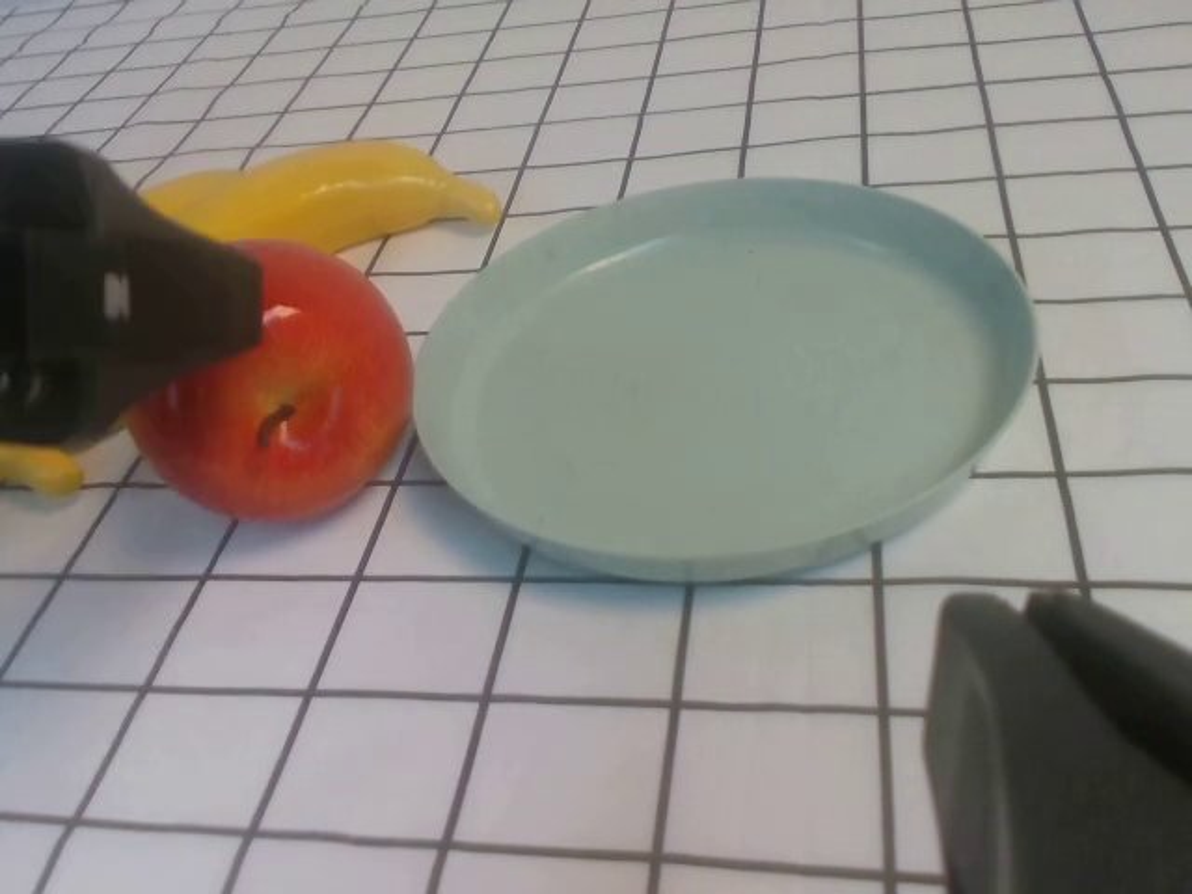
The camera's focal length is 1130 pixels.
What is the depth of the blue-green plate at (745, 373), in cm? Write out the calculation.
True size ≈ 18.7 cm
Edges: (417, 401), (1035, 360)
Size in the image = sqrt((1035 - 417)^2 + (401 - 360)^2) = 619 px
Depth = focal length * true size / size in the image = 1130 * 18.7 / 619 = 34.1 cm
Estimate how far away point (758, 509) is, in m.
0.32
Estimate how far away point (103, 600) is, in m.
0.35
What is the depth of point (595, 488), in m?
0.34
